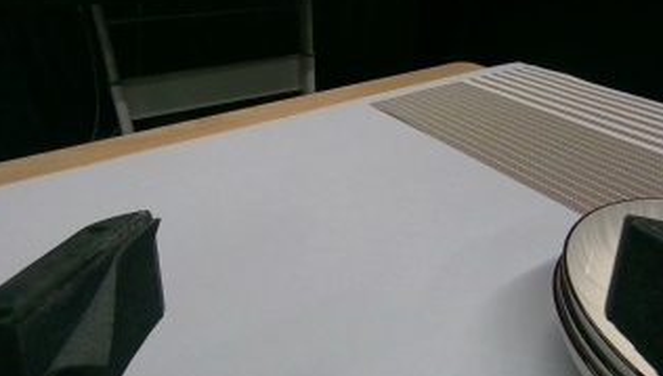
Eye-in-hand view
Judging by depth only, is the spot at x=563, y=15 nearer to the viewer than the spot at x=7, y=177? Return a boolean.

false

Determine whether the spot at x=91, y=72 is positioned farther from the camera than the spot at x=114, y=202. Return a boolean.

true

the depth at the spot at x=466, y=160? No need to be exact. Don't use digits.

forty-one centimetres

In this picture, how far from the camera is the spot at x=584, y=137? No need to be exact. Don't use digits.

forty-four centimetres

